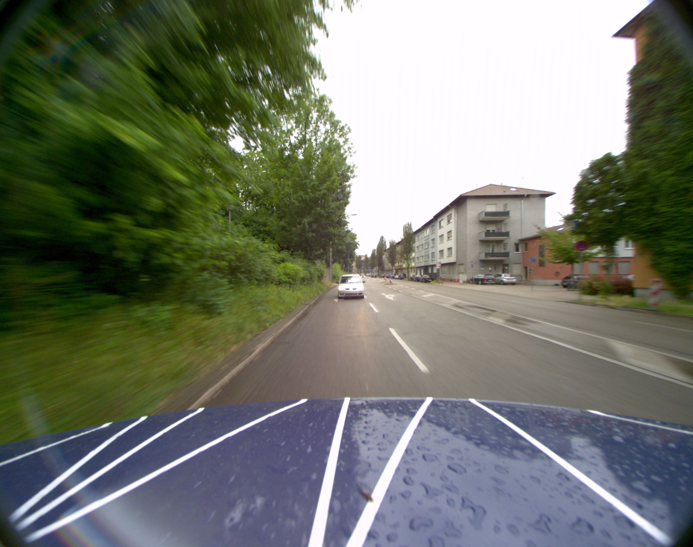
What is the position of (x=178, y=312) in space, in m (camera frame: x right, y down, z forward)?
(-3.53, 0.77, 5.08)

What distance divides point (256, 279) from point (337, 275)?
97.4 ft

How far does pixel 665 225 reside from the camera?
1216 centimetres

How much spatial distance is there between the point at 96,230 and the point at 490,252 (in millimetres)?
41507

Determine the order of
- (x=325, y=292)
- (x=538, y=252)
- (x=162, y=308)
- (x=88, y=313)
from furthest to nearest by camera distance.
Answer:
(x=538, y=252) → (x=325, y=292) → (x=162, y=308) → (x=88, y=313)

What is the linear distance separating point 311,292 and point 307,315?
18.2 ft

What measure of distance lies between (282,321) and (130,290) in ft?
14.0

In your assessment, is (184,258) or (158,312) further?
(184,258)

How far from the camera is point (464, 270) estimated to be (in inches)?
1503

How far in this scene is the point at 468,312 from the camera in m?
10.2

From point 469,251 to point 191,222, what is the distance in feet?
126

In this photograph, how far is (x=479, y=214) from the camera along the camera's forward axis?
36285 mm

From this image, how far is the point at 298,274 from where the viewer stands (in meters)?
14.0

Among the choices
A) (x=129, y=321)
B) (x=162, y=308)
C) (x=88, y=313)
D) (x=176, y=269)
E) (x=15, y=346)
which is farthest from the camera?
(x=162, y=308)

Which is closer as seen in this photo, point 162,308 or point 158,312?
point 158,312

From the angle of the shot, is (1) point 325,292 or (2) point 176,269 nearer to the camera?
(2) point 176,269

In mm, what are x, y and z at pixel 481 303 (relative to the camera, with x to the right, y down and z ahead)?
(7365, 1485, 13447)

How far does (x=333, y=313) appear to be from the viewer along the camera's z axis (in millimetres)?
10340

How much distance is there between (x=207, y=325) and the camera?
5.53 metres

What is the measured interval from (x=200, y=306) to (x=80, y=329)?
5.98 feet

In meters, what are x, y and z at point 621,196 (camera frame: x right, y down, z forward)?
(13.20, -3.83, 11.76)

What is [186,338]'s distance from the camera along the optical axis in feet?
14.4

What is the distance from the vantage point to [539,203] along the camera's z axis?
35.7 metres
